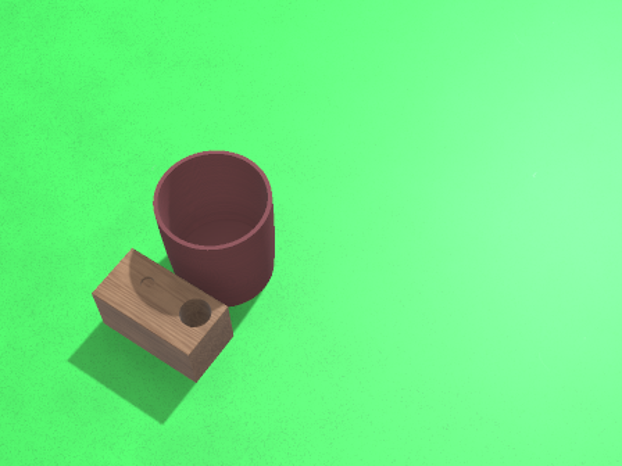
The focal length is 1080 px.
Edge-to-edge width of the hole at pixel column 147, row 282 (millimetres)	12 mm
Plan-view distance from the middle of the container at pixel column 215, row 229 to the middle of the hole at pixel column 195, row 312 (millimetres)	85 mm
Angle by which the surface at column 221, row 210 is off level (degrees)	86°
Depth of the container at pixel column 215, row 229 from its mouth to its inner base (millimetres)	106 mm
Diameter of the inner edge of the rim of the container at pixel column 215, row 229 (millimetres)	96 mm
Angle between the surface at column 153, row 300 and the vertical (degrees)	90°
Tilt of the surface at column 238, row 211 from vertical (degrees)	4°
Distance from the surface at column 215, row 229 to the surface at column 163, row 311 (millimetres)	132 mm
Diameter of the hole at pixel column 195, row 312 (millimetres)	28 mm
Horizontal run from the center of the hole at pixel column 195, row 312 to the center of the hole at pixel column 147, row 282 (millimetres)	54 mm
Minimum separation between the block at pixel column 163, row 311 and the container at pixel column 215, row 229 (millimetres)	6 mm
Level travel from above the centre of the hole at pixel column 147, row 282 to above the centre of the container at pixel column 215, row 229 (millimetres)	80 mm
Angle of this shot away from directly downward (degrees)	32°
